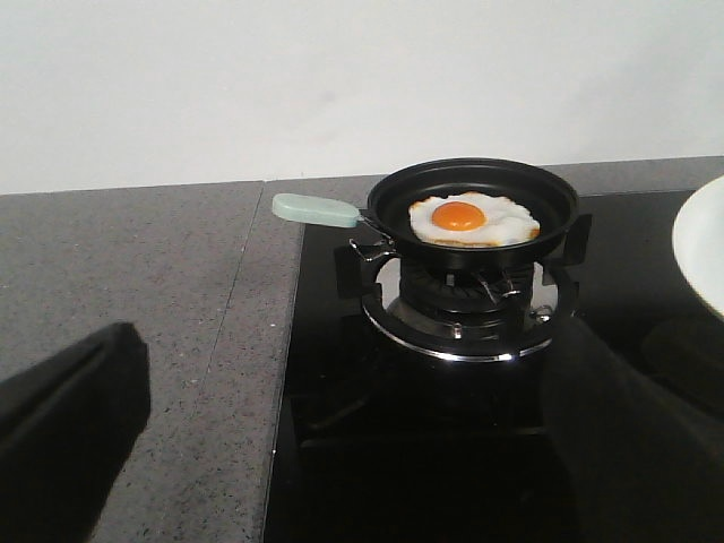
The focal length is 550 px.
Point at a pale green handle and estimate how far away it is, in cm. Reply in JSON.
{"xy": [298, 208], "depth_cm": 38.5}
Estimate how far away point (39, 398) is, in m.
0.071
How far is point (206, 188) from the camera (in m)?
0.704
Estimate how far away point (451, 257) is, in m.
0.386
